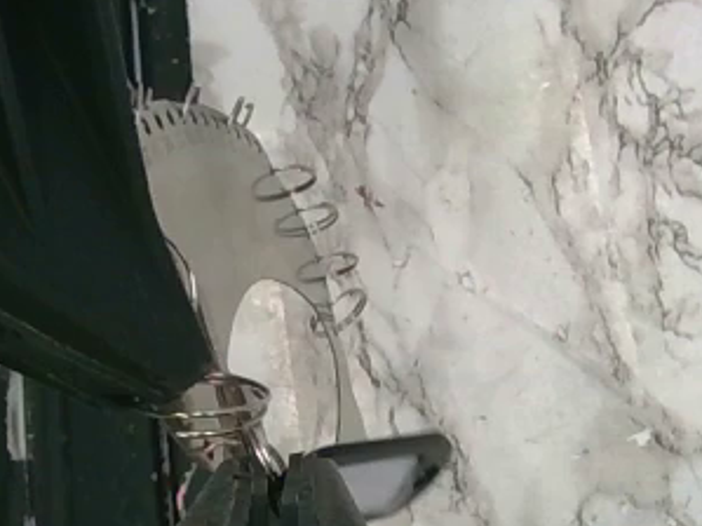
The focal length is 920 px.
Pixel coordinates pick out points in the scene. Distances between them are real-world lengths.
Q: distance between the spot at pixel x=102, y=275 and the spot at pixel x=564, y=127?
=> About 11.7 inches
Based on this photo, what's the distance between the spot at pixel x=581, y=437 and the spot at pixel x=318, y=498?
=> About 10.9 inches
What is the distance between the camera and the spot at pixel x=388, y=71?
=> About 16.7 inches
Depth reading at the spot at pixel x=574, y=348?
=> About 15.0 inches
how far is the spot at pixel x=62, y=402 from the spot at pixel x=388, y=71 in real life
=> About 8.3 inches
